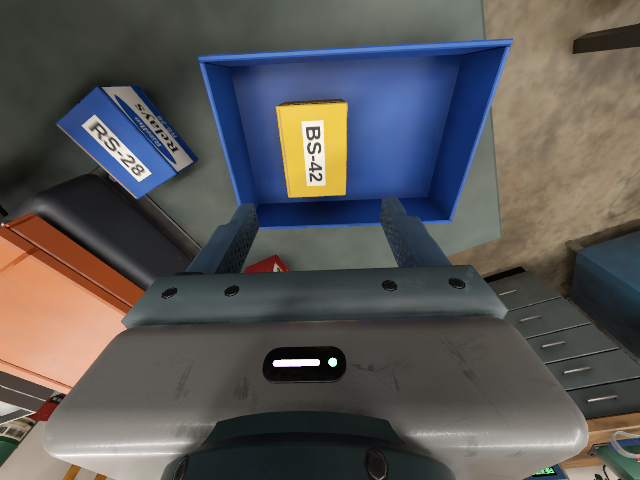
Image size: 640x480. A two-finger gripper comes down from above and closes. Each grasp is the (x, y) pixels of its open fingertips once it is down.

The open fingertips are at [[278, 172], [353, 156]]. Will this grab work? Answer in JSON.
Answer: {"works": true}

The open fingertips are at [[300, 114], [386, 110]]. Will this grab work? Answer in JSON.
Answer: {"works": false, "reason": "finger_hits_object"}

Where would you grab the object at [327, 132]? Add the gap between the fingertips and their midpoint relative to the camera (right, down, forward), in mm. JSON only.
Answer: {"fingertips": [[275, 150], [353, 145]], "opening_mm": 87, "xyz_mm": [-6, -101, 249]}

